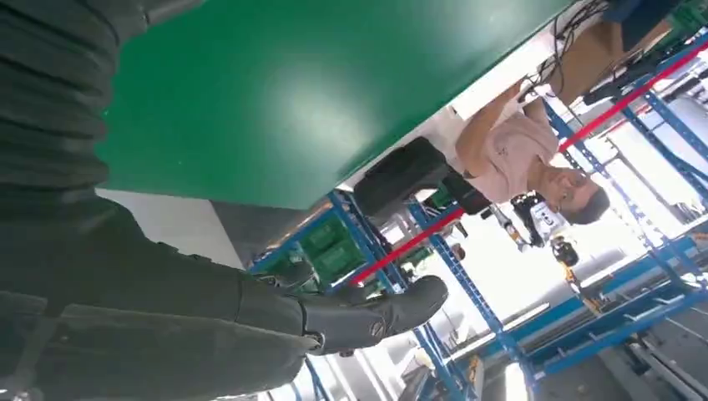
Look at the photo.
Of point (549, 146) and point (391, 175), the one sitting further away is point (549, 146).
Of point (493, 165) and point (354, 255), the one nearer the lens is point (493, 165).
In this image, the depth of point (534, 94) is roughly 1.22 m.
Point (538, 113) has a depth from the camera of 1.38 m.
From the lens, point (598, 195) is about 1.22 m away.
